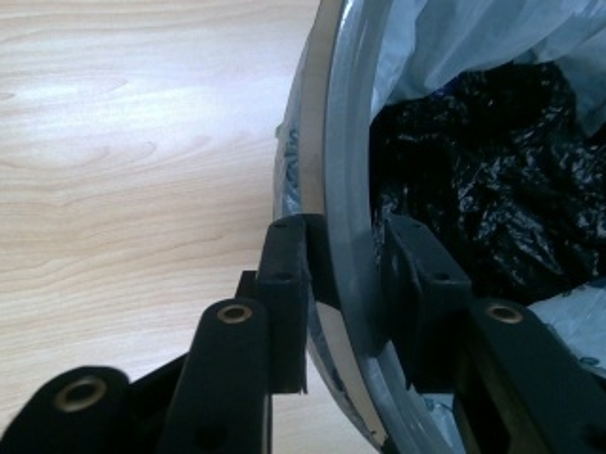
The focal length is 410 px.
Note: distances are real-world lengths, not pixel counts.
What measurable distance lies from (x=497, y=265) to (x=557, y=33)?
129 millimetres

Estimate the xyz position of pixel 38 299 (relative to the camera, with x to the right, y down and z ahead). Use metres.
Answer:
(-0.237, 0.066, 0.367)

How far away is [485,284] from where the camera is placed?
0.237 meters

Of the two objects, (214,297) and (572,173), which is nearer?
(572,173)

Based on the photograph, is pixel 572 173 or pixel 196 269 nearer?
pixel 572 173

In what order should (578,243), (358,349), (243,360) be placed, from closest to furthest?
(243,360) → (358,349) → (578,243)

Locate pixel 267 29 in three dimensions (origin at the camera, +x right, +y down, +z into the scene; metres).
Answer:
(-0.034, -0.194, 0.403)

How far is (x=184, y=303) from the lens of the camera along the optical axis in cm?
38.4

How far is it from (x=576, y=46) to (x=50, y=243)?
421 millimetres

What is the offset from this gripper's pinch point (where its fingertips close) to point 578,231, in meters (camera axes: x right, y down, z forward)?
(0.137, -0.005, 0.104)

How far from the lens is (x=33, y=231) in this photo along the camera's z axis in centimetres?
36.8

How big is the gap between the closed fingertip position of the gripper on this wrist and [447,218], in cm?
15.3

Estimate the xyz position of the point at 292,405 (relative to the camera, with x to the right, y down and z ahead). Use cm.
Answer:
(-1.0, 17.2, 39.4)

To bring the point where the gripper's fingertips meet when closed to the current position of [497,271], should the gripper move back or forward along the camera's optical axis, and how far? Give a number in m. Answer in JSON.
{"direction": "forward", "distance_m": 0.120}

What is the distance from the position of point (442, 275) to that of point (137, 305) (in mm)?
355

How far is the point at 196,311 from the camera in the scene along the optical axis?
0.385 meters

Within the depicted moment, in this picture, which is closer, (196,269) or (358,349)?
(358,349)

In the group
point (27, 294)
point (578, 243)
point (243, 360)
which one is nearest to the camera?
point (243, 360)

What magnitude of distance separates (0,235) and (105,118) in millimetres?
139

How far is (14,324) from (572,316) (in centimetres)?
42.6

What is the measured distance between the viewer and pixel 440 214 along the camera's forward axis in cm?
25.1

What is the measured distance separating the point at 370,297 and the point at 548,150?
19.8cm

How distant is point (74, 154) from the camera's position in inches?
14.77

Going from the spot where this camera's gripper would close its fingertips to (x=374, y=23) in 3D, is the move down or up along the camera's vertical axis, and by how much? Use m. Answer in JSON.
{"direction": "up", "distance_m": 0.053}

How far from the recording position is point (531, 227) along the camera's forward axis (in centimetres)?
22.0

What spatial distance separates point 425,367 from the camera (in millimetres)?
80

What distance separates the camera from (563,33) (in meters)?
0.217
